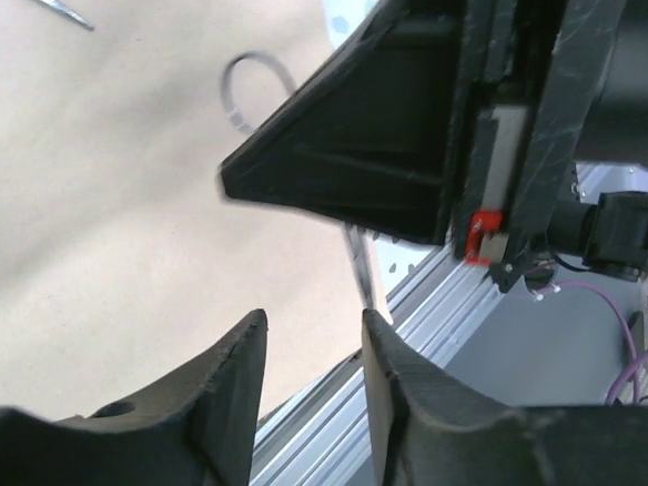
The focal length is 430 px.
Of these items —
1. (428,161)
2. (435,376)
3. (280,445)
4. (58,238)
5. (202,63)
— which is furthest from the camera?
(280,445)

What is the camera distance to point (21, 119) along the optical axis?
212 millimetres

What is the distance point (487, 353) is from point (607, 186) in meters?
0.34

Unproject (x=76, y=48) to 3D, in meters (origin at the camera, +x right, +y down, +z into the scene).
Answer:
(-0.125, -0.098, 0.220)

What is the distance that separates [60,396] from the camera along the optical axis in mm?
245

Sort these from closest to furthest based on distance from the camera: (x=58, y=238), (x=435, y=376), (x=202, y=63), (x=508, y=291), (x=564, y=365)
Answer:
1. (x=435, y=376)
2. (x=58, y=238)
3. (x=202, y=63)
4. (x=508, y=291)
5. (x=564, y=365)

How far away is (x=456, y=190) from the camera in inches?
4.64

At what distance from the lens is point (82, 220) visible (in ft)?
0.77

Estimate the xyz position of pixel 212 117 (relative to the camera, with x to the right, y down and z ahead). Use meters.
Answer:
(-0.068, -0.077, 0.267)

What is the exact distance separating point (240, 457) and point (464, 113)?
0.320ft

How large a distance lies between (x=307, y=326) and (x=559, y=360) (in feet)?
1.60

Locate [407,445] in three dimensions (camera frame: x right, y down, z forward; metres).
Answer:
(0.012, 0.030, 0.063)

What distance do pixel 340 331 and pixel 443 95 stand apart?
272 mm

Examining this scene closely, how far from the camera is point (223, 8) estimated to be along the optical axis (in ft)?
0.85

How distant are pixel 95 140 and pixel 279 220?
12.4 cm

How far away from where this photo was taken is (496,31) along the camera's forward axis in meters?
0.09

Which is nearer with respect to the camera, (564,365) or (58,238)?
(58,238)

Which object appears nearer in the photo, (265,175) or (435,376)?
(435,376)

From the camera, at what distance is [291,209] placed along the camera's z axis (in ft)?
0.49

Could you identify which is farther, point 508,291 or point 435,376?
point 508,291

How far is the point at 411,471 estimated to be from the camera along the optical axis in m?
0.06

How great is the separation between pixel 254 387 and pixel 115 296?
0.17 m

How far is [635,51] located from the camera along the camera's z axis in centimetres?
9.1
